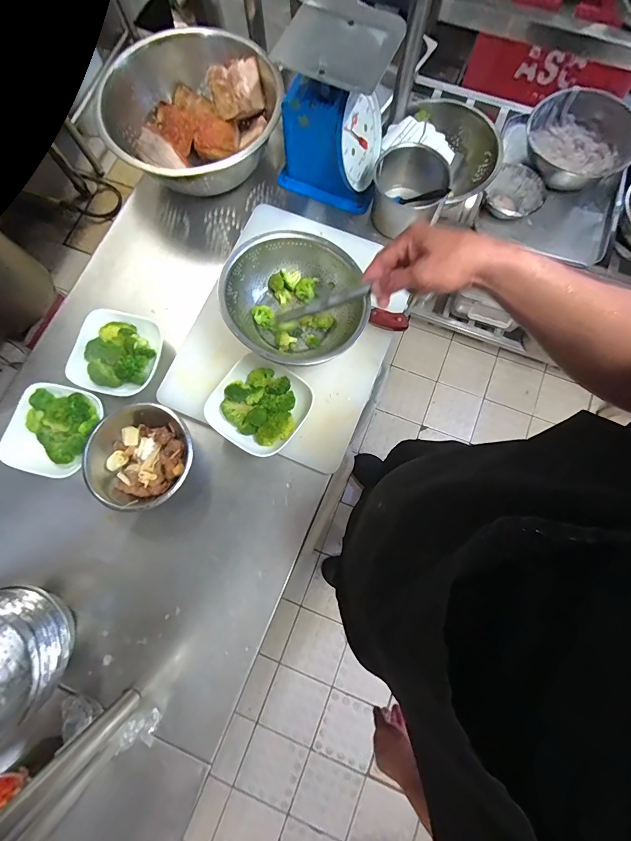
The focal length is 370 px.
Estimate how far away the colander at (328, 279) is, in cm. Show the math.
Edge pixels: (218, 302), (370, 302)
Real size ≈ 24.6 cm
Size in pixels = 370 - 218 = 152 px
Depth = focal length · real size / size in pixels = 370 · 24.6 / 152 = 59.9 cm
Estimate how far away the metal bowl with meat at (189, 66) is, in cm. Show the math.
Edge pixels: (96, 111), (281, 111)
Real size ≈ 35.5 cm
Size in pixels = 281 - 96 = 185 px
Depth = focal length · real size / size in pixels = 370 · 35.5 / 185 = 71.0 cm
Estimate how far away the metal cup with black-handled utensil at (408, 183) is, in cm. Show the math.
Edge pixels: (395, 146), (395, 238)
Real size ≈ 17.2 cm
Size in pixels = 238 - 146 = 92 px
Depth = focal length · real size / size in pixels = 370 · 17.2 / 92 = 69.2 cm
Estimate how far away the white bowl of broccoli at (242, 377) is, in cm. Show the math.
Edge pixels: (286, 370), (231, 443)
Real size ≈ 15.5 cm
Size in pixels = √((286 - 231)² + (443 - 370)²) = 91 px
Depth = focal length · real size / size in pixels = 370 · 15.5 / 91 = 63.0 cm
